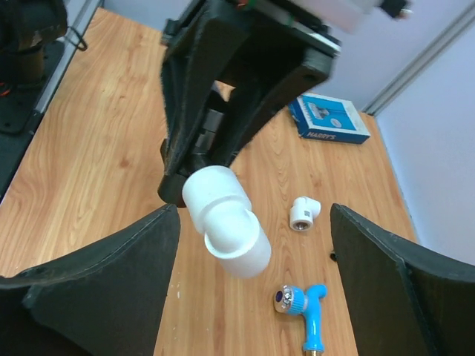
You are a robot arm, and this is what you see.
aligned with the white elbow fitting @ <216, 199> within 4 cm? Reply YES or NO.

YES

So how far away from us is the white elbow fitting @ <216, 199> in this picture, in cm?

18.2 cm

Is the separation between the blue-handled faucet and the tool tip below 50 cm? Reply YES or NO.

YES

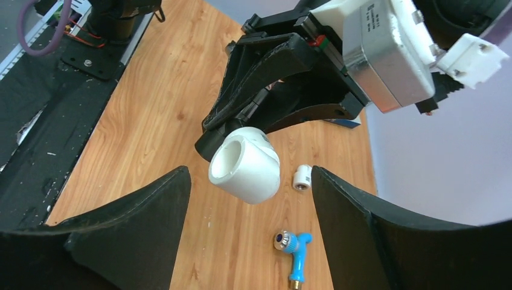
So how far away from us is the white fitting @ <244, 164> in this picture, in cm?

16.0 cm

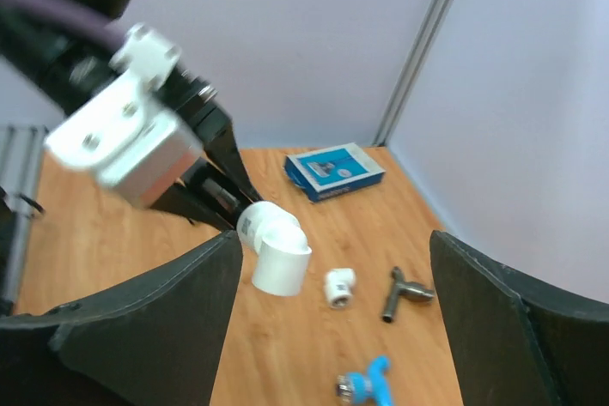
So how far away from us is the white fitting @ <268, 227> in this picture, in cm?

24.1 cm

